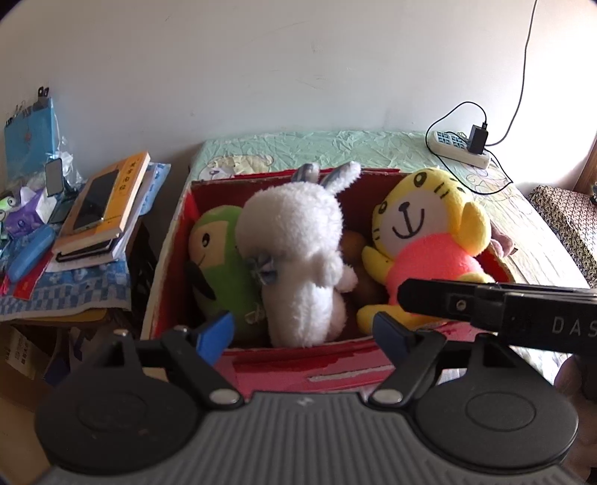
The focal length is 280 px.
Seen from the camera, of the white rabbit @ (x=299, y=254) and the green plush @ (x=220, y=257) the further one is the green plush.
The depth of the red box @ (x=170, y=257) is 201mm.
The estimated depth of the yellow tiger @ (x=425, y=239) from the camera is 231mm.
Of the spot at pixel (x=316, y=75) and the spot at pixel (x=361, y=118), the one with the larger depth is the spot at pixel (x=361, y=118).
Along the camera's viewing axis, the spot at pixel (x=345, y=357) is 167mm out.
